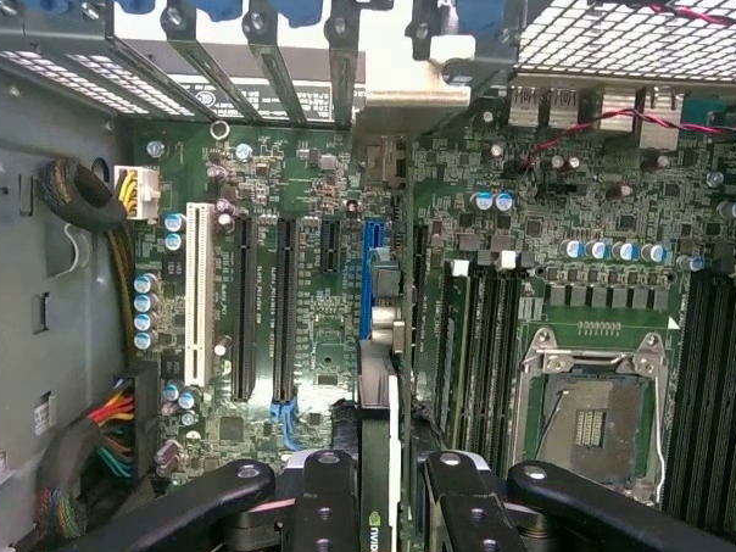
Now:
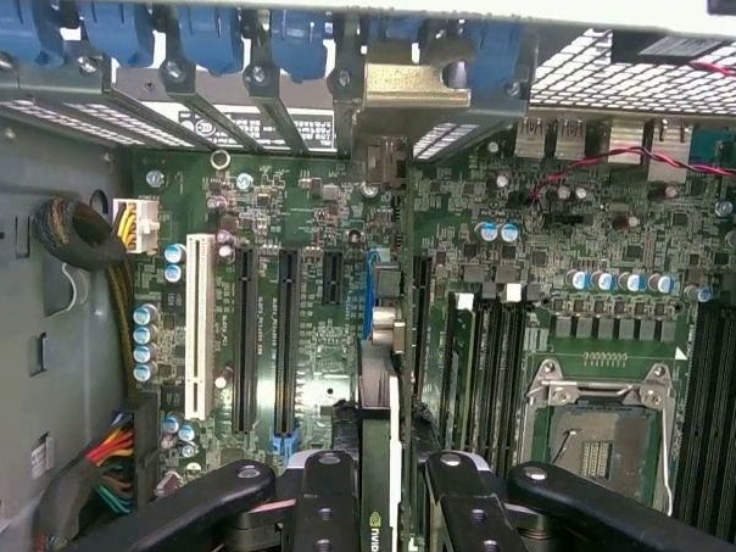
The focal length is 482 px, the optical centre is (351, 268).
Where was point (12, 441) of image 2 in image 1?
[16, 395]
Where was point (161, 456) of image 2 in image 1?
[161, 424]
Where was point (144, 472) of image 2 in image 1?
[144, 437]
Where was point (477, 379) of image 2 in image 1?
[472, 348]
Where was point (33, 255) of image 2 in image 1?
[36, 214]
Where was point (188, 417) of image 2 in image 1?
[188, 383]
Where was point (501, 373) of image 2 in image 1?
[496, 342]
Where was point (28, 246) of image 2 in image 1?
[31, 205]
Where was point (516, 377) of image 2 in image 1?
[511, 345]
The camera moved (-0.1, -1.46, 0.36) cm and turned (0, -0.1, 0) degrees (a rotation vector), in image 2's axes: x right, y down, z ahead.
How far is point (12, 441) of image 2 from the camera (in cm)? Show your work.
In image 1: (16, 395)
Lens distortion: small
With the camera's turn undone = (16, 395) rotated by (0, 0.1, 0) degrees = (17, 395)
Shift in y = 395 - 441 = -46 px
Pixels from centre = 395 - 268 = 127 px
Depth = (focal length · move down - pixels from centre · move ahead) / shift = (482 · (-1.46) - 127 · 0.36) / (-46) = (-703.72 - 45.72) / (-46) = -749.44 / (-46) = 16.3 cm
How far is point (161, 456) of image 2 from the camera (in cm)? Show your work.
In image 1: (161, 424)
Lens distortion: small
With the camera's turn undone = (161, 424) rotated by (0, 0.1, 0) degrees = (162, 424)
Shift in y = 424 - 456 = -32 px
Pixels from centre = 424 - 268 = 156 px
Depth = (focal length · move down - pixels from centre · move ahead) / shift = (482 · (-1.46) - 156 · 0.36) / (-32) = (-703.72 - 56.16) / (-32) = -759.88 / (-32) = 23.7 cm
